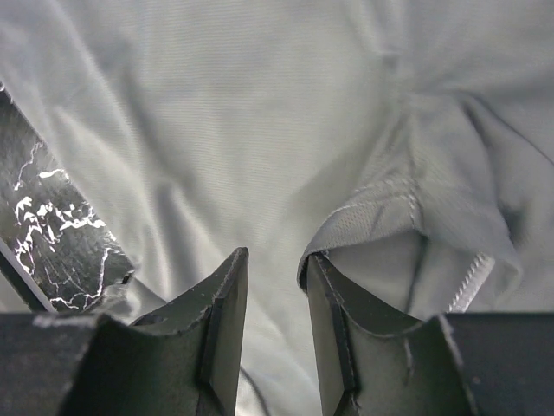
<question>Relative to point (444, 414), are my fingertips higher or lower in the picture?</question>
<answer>Higher</answer>
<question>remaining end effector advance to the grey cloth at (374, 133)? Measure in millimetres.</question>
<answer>Approximately 39 mm</answer>
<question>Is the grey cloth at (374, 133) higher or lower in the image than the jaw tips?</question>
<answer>Higher</answer>
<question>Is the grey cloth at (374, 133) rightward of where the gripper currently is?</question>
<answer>Yes</answer>
